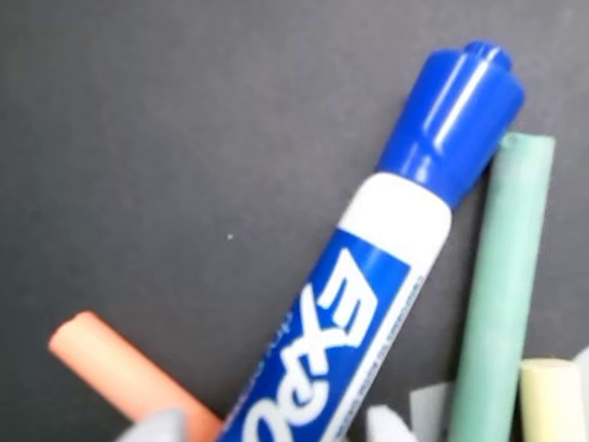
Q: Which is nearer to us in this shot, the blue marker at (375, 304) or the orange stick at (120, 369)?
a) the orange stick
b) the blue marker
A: b)
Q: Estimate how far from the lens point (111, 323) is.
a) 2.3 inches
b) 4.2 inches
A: b)
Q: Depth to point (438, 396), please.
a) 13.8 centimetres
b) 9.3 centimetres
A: b)
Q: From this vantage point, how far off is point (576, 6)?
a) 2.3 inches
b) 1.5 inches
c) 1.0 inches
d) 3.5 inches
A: d)
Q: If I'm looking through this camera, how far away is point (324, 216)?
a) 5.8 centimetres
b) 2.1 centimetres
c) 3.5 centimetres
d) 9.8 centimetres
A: d)
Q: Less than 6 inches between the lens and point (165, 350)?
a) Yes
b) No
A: a)
